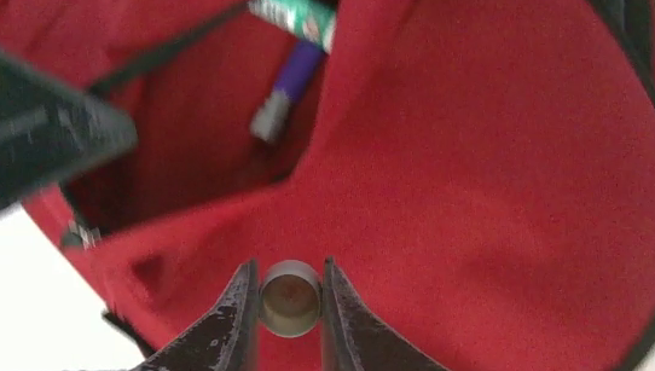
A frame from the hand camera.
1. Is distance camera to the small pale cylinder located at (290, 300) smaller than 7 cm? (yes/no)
no
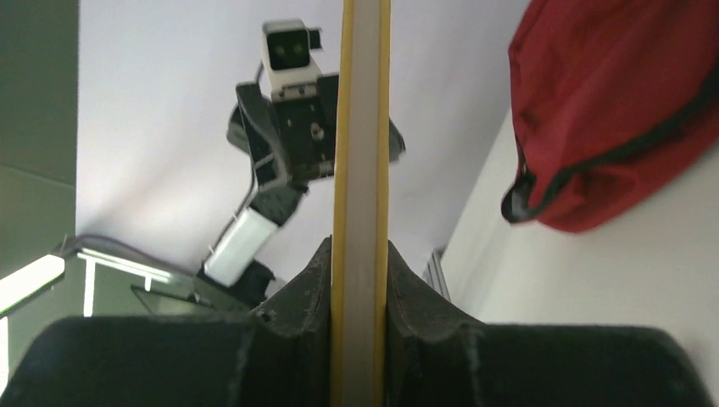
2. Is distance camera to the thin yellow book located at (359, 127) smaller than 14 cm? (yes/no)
yes
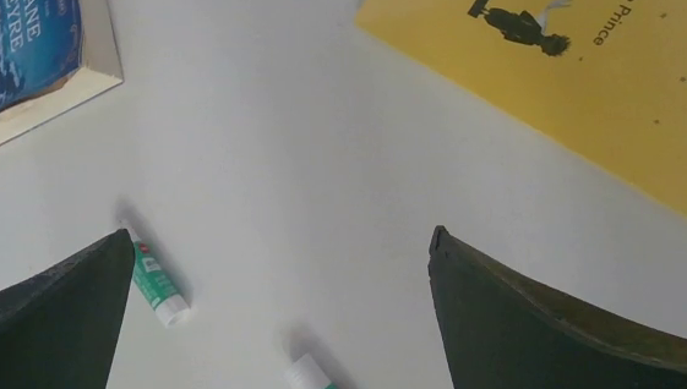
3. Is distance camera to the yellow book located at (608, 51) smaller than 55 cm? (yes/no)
yes
